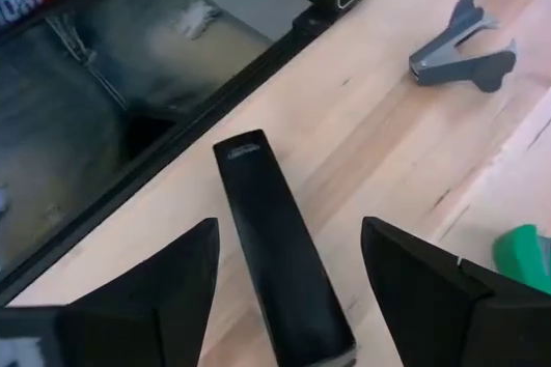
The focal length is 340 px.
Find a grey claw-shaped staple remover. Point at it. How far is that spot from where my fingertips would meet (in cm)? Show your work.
Where the fingertips would meet: pixel (299, 236), depth ≈ 10.9 cm
Grey claw-shaped staple remover: pixel (439, 65), depth ≈ 20.1 cm
Forward = object depth − fingertip depth = 20.1 − 10.9 = 9.2 cm
Right of the fingertips ≈ 9.3 cm
Down from the fingertips ≈ -8.6 cm
Distance = √(forward² + right² + down²) = √(9.2² + 9.3² + (-8.6)²) = 15.7 cm
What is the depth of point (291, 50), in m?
0.24
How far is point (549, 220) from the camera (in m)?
0.17
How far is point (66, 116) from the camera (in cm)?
44.0
